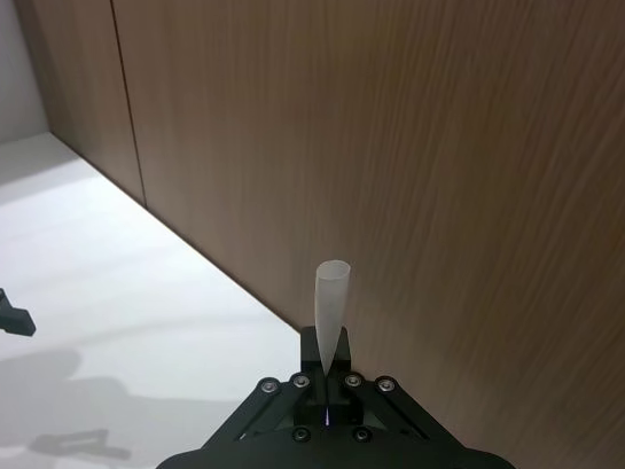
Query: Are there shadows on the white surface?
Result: Yes, there are shadows on the white surface.
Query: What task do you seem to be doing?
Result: Holding a pale, tube-like object
Query: What is the depth value of the straw at [331, 299]? Answer in a sentence.
Result: The estimated depth of the straw at [331, 299] from the camera is 14.7 centimetres.
Query: The spot at [430, 208] vs the spot at [554, 133]: how much deeper into the scene is the first? Answer in a sentence.
Result: The extra depth of the spot at [430, 208] over the spot at [554, 133] is 7.7 centimetres.
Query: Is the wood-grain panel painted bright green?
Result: No, the wood-grain panel is brown.
